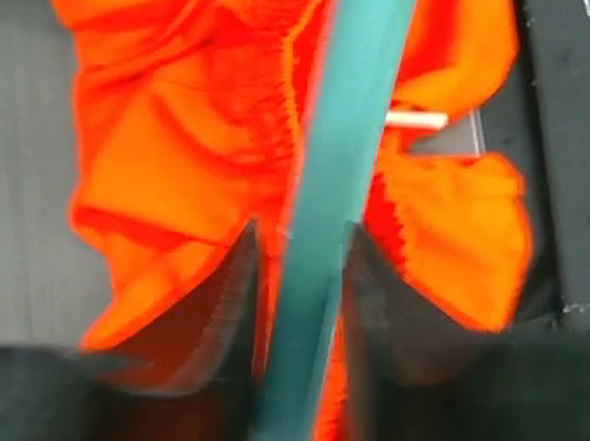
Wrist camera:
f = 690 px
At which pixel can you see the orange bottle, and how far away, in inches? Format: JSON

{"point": null, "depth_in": null}

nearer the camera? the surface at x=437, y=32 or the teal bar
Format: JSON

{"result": "teal bar"}

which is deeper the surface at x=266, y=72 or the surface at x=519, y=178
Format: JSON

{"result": "surface at x=519, y=178"}

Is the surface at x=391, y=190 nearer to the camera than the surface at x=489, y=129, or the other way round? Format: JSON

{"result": "surface at x=391, y=190"}

